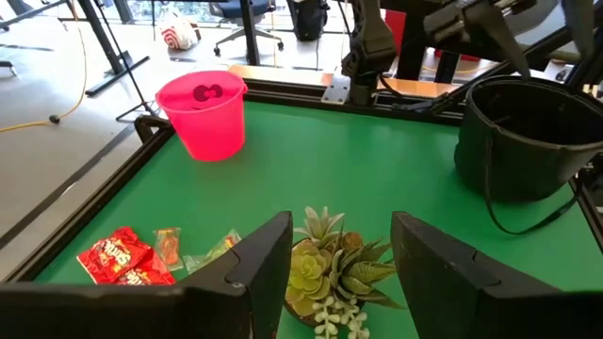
- Less than 5 m between the lens and the spot at (180, 72)?
- yes
- Report the depth value at the spot at (45, 146). (in metres) Answer in a sentence.
- From the lens, the spot at (45, 146) is about 2.01 m away.
- The spot at (43, 57) is how far from the camera? (in metres) Answer in a sentence.
- In camera coordinates, the spot at (43, 57) has a depth of 3.01 m.
- Which is the far one, the spot at (431, 180) or the spot at (13, 139)? Answer in a sentence.
- Of the two, the spot at (431, 180) and the spot at (13, 139), the farther is the spot at (13, 139).
- How far back from the lens is the spot at (442, 264)? (in metres) Answer in a sentence.
- From where the picture was taken, the spot at (442, 264) is about 0.07 m away.
- the depth at the spot at (182, 129)? (in metres) Answer in a sentence.
- Along the camera's viewing axis, the spot at (182, 129) is 0.50 m out.
